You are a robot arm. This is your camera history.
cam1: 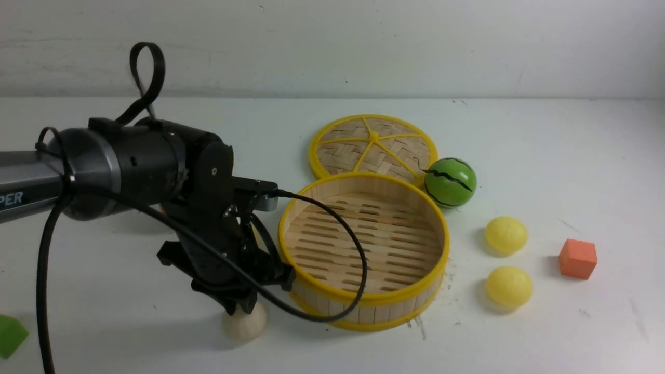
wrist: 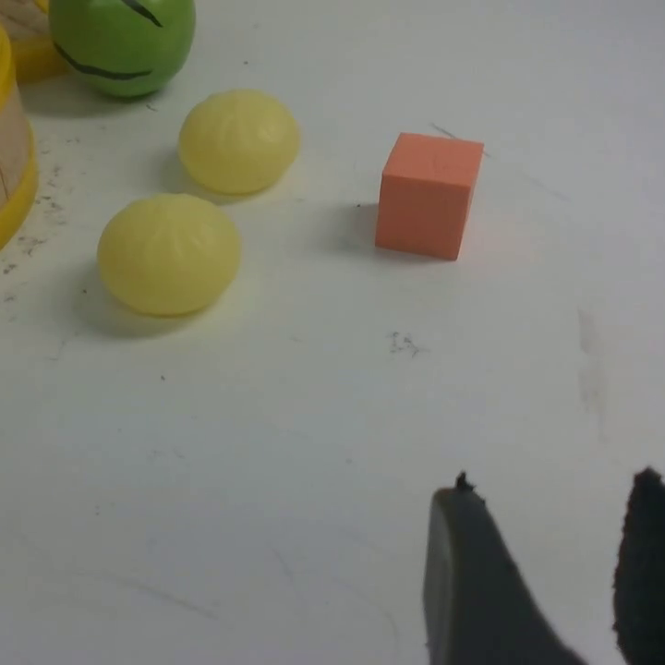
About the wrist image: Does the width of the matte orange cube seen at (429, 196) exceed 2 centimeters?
yes

